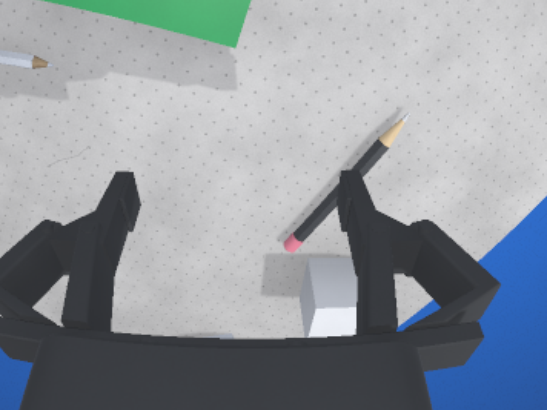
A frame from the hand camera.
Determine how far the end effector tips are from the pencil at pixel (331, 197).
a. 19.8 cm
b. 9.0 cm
b
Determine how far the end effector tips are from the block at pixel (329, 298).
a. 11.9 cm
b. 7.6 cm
a
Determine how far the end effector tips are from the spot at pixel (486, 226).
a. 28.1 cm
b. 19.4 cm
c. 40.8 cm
b
